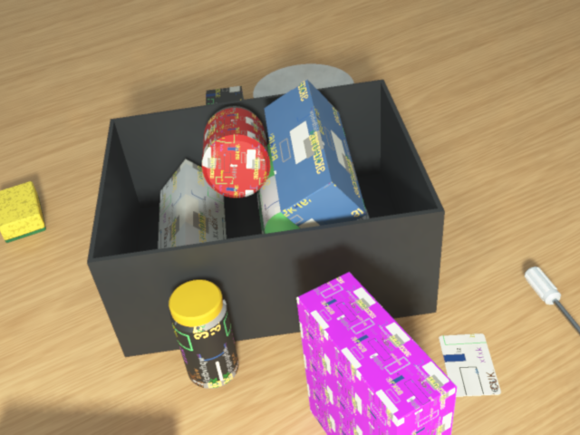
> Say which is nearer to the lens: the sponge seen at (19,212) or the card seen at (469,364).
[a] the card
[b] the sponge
[a]
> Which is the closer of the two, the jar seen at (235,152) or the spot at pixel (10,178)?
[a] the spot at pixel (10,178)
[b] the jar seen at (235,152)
[b]
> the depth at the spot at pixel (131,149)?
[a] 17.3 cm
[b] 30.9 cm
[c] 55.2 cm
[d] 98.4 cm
[d]
